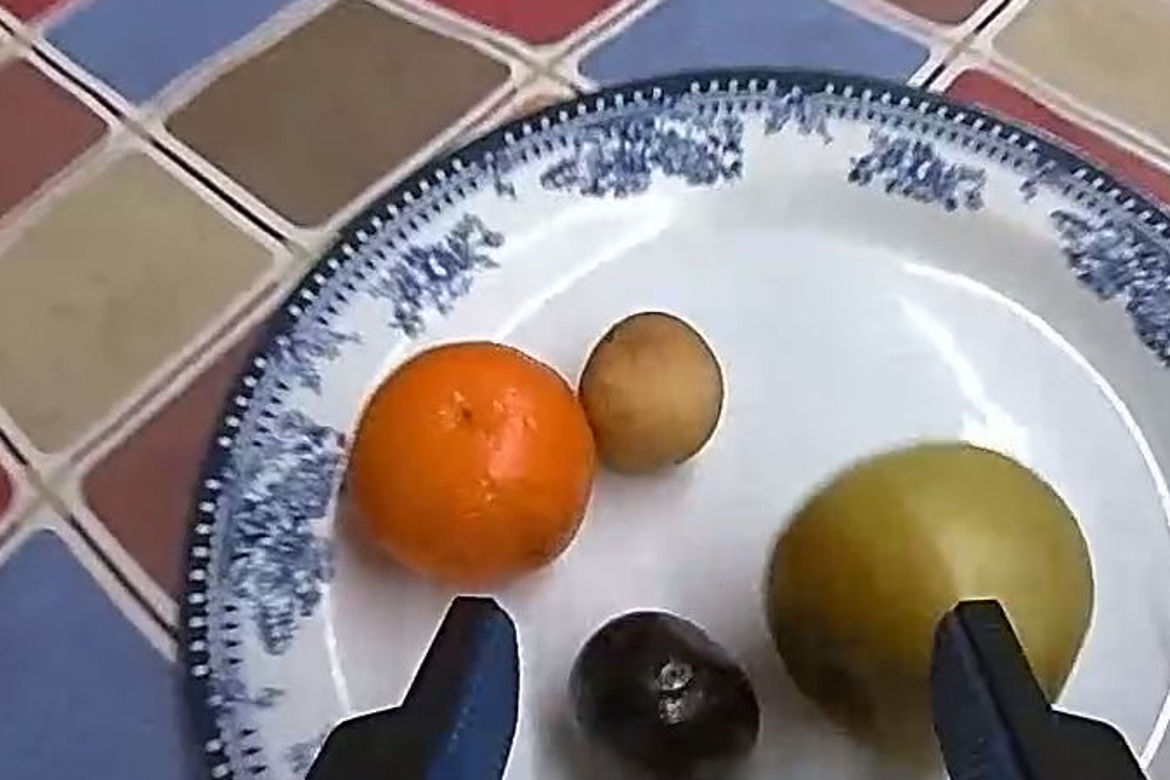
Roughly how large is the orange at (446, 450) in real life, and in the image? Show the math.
True span: about 3.9 cm
Opposite edges: (362, 411), (583, 515)
Span in the image = sqrt((583 - 362)^2 + (515 - 411)^2) = 244 px
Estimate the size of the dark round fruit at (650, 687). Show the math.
True span: about 2.9 cm
Opposite edges: (584, 644), (748, 751)
Span in the image = sqrt((748 - 584)^2 + (751 - 644)^2) = 196 px
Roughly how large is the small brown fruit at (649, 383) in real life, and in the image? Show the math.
True span: about 2.7 cm
Opposite edges: (627, 317), (677, 463)
Span in the image = sqrt((677 - 627)^2 + (463 - 317)^2) = 154 px
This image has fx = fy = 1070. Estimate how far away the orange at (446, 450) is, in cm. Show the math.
Depth = focal length * true span / span in the image = 1070 * 3.9 / 244 = 17.1 cm
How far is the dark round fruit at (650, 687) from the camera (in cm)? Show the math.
Depth = focal length * true span / span in the image = 1070 * 2.9 / 196 = 15.8 cm
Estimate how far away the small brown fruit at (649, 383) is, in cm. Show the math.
Depth = focal length * true span / span in the image = 1070 * 2.7 / 154 = 18.8 cm
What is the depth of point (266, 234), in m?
0.224
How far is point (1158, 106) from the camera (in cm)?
26.7
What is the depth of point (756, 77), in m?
0.238
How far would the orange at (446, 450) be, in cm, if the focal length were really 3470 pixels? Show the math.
Depth = focal length * true span / span in the image = 3470 * 3.9 / 244 = 55.5 cm
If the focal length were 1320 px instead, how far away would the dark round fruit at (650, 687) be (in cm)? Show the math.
Depth = focal length * true span / span in the image = 1320 * 2.9 / 196 = 19.5 cm
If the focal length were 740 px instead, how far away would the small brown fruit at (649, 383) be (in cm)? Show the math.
Depth = focal length * true span / span in the image = 740 * 2.7 / 154 = 13.0 cm
